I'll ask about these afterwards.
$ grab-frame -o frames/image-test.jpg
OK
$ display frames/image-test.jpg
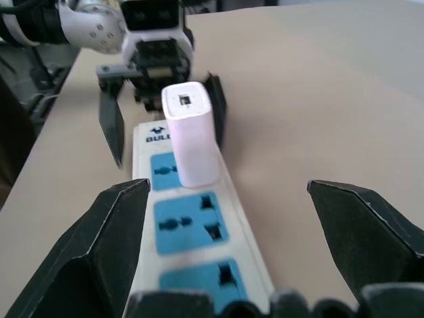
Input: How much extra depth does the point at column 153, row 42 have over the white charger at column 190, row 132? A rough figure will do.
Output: 0.08 m more distance.
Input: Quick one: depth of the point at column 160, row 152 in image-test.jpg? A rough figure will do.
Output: It's roughly 0.19 m from the lens.
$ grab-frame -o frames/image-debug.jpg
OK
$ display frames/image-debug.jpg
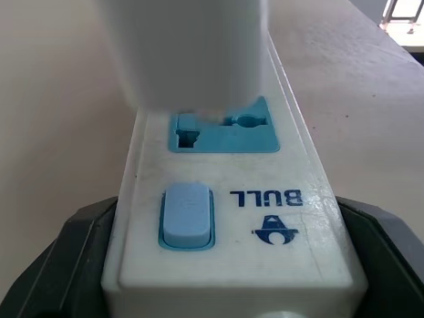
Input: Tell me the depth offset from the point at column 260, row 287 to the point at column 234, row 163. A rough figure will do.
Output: Around 0.03 m deeper.
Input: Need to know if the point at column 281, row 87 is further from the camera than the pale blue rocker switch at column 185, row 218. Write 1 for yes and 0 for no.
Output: 1
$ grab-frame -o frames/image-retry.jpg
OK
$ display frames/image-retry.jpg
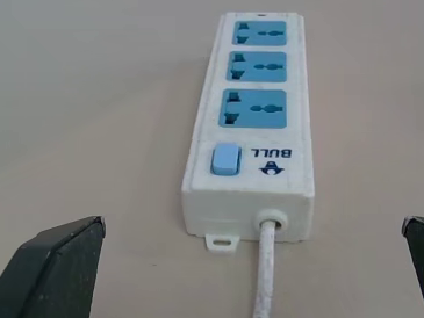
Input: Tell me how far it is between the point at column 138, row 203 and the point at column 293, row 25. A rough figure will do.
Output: It's about 0.14 m.
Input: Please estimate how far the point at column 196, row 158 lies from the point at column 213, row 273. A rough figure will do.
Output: roughly 0.05 m
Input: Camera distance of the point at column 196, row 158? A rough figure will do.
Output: 0.20 m or so.
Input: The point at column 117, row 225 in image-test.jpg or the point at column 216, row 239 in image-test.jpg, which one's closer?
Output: It's the point at column 117, row 225 in image-test.jpg.
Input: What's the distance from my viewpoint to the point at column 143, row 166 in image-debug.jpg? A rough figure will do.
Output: It's 0.10 m away.
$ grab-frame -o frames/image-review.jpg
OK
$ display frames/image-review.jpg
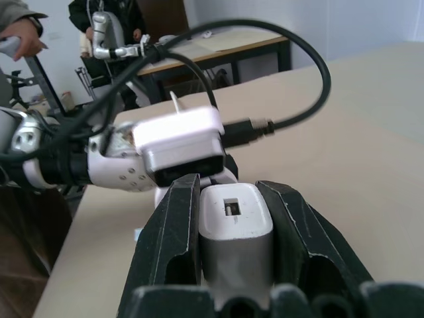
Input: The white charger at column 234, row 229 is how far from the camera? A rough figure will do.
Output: Looks like 0.07 m.
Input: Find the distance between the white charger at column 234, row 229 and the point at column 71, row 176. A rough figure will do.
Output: approx 0.22 m
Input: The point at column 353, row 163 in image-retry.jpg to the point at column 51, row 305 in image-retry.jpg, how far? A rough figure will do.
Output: Close to 0.20 m.
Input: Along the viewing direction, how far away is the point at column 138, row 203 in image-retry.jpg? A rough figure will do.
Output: Approximately 0.22 m.
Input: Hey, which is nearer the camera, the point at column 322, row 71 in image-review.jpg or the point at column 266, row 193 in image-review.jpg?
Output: The closer one is the point at column 266, row 193 in image-review.jpg.
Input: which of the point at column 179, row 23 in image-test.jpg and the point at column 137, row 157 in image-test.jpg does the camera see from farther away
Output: The point at column 179, row 23 in image-test.jpg is more distant.
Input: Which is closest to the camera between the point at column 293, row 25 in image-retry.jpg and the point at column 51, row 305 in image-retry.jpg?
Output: The point at column 51, row 305 in image-retry.jpg.
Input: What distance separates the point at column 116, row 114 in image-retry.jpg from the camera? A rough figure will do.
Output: 0.27 m, roughly.
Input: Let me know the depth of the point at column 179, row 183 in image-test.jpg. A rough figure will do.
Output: Around 0.17 m.
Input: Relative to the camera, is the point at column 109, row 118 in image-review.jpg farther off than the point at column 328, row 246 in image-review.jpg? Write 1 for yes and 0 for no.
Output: 1
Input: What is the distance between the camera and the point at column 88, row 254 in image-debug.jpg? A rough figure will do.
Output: Depth: 0.07 m.
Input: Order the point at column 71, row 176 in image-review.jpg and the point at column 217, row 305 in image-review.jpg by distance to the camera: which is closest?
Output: the point at column 217, row 305 in image-review.jpg
